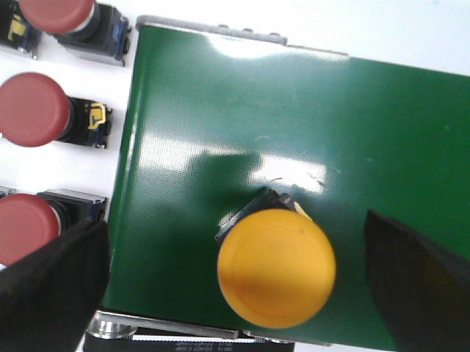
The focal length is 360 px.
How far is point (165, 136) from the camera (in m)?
0.190
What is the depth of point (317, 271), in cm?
10.8
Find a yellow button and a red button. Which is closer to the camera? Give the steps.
Yellow button: pixel (276, 267), depth ≈ 10.7 cm
Red button: pixel (34, 109), depth ≈ 18.5 cm
Depths: 10.7 < 18.5
Answer: yellow button
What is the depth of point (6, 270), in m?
0.069
